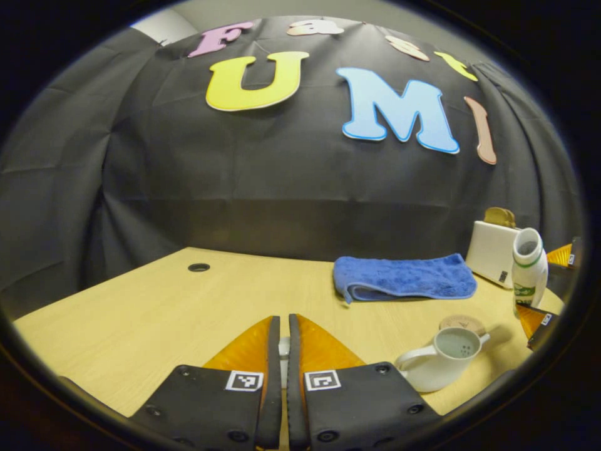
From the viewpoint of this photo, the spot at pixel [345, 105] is 49 centimetres away.
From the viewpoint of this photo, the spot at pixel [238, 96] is 48 centimetres away.
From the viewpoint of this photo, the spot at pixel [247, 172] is 55 centimetres away.
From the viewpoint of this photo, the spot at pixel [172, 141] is 50 centimetres away.
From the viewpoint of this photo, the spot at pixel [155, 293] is 30 centimetres away.
